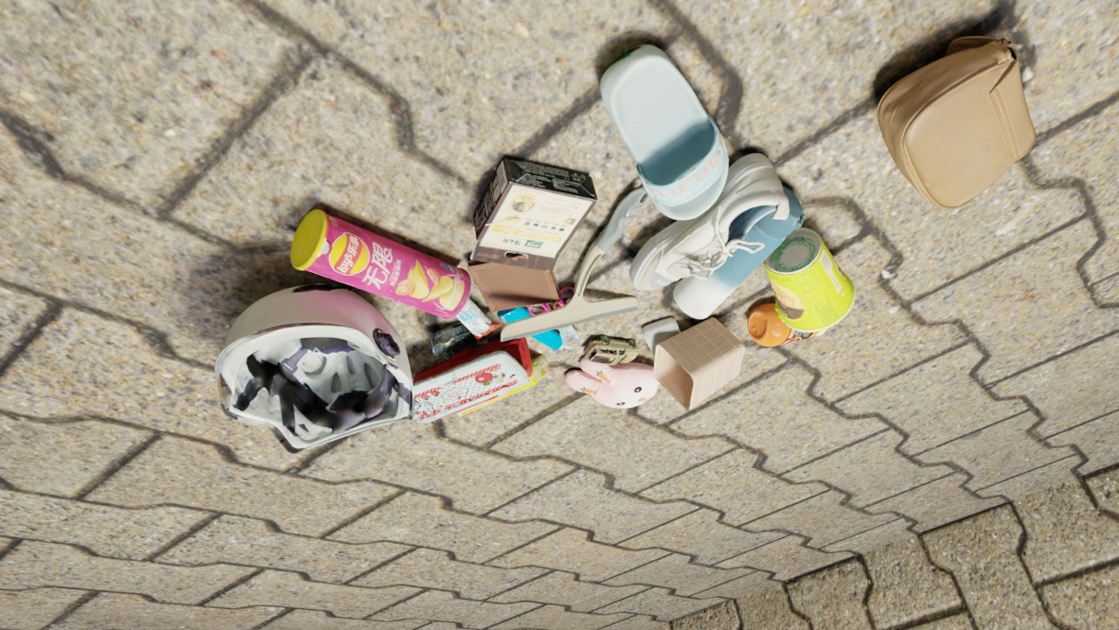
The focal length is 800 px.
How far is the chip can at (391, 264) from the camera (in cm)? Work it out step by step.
Edges: (294, 234), (469, 293)
Physical span across the line of sight ~ 22.1 cm
Span in pixels = sqrt((469 - 294)**2 + (293 - 234)**2) = 185 px
Depth = focal length * physical span / span in pixels = 800 * 22.1 / 185 = 95.6 cm
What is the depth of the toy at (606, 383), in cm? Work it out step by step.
Edges: (564, 378), (659, 386)
Physical span across the line of sight ~ 15.7 cm
Span in pixels = sqrt((659 - 564)**2 + (386 - 378)**2) = 95 px
Depth = focal length * physical span / span in pixels = 800 * 15.7 / 95 = 132.2 cm
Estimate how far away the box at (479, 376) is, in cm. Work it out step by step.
Edges: (412, 400), (530, 355)
Physical span across the line of sight ~ 18.4 cm
Span in pixels = sqrt((530 - 412)**2 + (400 - 355)**2) = 126 px
Depth = focal length * physical span / span in pixels = 800 * 18.4 / 126 = 116.8 cm
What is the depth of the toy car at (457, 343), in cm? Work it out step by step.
Edges: (433, 355), (476, 336)
Physical span across the line of sight ~ 6.6 cm
Span in pixels = sqrt((476 - 433)**2 + (355 - 336)**2) = 47 px
Depth = focal length * physical span / span in pixels = 800 * 6.6 / 47 = 112.3 cm
